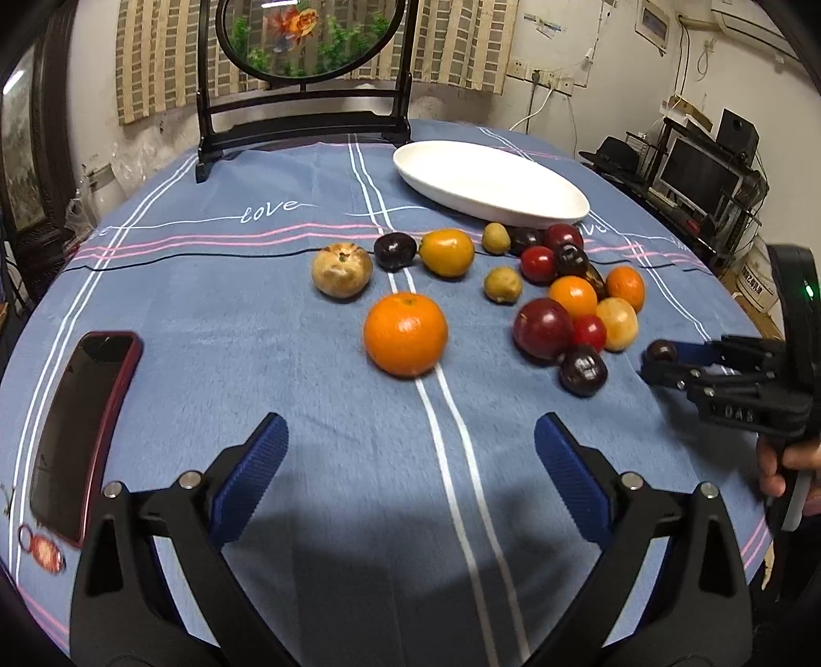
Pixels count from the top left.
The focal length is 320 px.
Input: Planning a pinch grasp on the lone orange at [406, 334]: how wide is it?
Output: 4.3 centimetres
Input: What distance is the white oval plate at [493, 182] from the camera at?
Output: 39.4 centimetres
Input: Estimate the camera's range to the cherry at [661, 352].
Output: 18.3 centimetres
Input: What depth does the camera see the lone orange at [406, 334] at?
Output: 15.4 centimetres
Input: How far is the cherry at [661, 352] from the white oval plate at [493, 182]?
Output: 31.2 centimetres
